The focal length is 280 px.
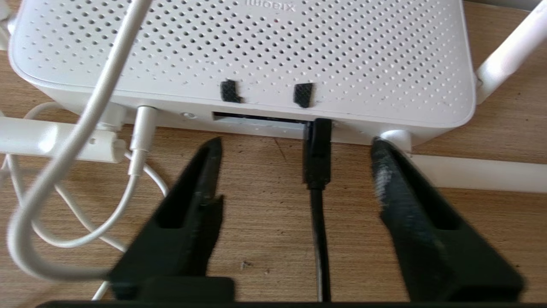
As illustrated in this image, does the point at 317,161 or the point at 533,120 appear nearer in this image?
the point at 317,161

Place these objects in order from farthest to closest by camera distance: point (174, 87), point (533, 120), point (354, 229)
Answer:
point (533, 120) > point (354, 229) > point (174, 87)

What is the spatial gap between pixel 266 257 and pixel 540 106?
20.1 cm

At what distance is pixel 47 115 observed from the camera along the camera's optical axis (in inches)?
5.54

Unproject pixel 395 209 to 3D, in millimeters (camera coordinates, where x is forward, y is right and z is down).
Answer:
(94, 41, 18)

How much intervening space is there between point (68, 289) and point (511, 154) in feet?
0.819

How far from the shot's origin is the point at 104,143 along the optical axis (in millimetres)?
116

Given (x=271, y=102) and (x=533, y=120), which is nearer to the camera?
(x=271, y=102)

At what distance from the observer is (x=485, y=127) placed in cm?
17.1

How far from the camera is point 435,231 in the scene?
7.4 centimetres

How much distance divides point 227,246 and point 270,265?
0.023 metres

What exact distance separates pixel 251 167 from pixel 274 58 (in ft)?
0.183

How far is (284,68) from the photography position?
0.121 meters

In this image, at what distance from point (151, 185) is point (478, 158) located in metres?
0.187

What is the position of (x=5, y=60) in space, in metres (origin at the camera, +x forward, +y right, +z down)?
(0.147, -0.144, -0.052)

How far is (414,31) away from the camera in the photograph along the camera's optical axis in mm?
133

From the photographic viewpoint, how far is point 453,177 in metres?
0.132

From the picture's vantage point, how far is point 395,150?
0.104m

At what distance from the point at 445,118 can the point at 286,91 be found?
74mm

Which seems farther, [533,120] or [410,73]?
[533,120]

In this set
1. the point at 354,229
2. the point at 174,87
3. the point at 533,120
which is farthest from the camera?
the point at 533,120

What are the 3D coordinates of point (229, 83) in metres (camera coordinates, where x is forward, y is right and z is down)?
(0.116, -0.019, -0.031)

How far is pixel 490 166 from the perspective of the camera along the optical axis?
0.444ft
